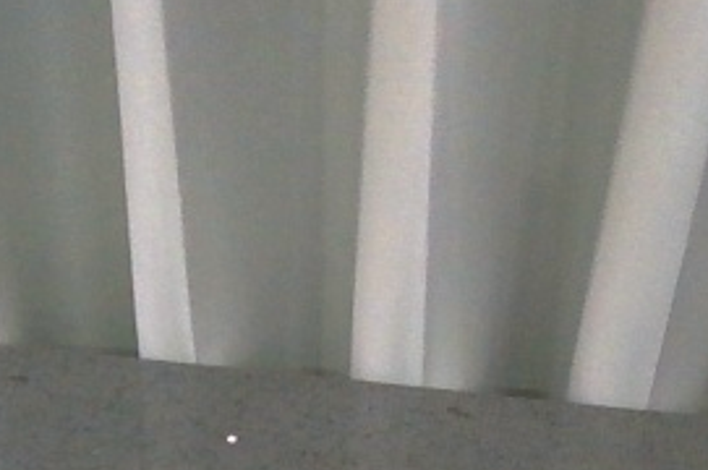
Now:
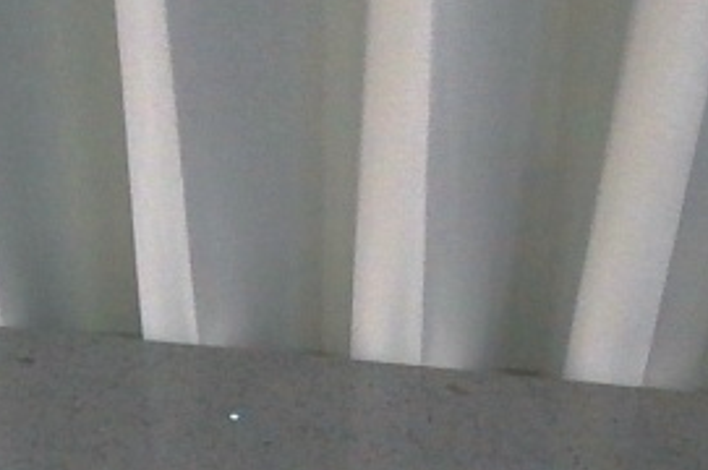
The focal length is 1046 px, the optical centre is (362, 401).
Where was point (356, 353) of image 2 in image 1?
[356, 373]
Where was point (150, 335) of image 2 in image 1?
[146, 353]
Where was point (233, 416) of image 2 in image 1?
[230, 438]
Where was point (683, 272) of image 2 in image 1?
[690, 293]
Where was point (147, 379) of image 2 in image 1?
[143, 400]
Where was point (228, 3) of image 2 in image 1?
[227, 17]
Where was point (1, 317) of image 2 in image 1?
out of view
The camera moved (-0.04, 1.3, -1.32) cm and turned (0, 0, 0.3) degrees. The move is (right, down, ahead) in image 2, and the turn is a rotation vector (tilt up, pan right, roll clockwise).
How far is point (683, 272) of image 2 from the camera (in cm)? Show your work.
Same point in image 1: (690, 293)
Lens distortion: small
With the camera's turn undone = (690, 293) rotated by (0, 0, -0.3) degrees = (689, 291)
Shift in y = 291 - 272 = 19 px
Pixels from centre = 291 - 401 = -110 px
Depth = (focal length * move down - pixels from centre * move ahead) / shift = (1046 * 1.3 - (-110) * (-1.32)) / 19 = (1359.8 - 145.2) / 19 = 1214.6 / 19 = 63.9 cm
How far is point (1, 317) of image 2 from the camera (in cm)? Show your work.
Same point in image 1: out of view, so can't triangulate
Estimated depth ≈ 71.2 cm
